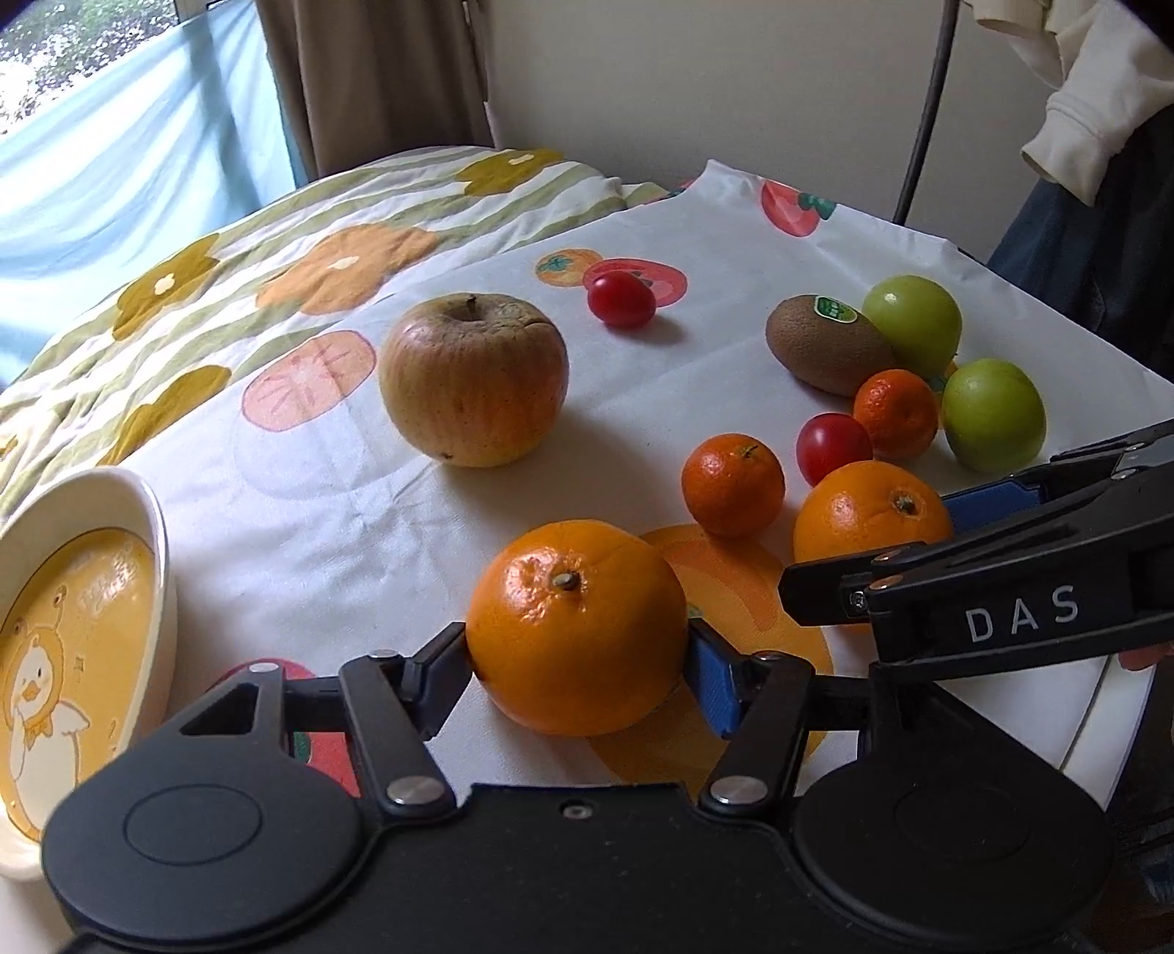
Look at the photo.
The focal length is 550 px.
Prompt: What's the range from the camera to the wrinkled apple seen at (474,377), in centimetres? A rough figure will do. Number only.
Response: 18

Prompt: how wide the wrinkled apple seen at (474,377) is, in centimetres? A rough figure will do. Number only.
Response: 7

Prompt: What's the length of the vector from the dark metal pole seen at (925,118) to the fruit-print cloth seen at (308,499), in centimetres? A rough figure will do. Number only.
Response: 66

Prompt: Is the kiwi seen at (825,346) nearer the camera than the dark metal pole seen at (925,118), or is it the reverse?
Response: kiwi

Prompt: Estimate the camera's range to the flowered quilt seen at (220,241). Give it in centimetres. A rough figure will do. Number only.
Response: 82

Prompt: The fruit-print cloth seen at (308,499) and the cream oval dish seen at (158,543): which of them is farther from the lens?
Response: fruit-print cloth

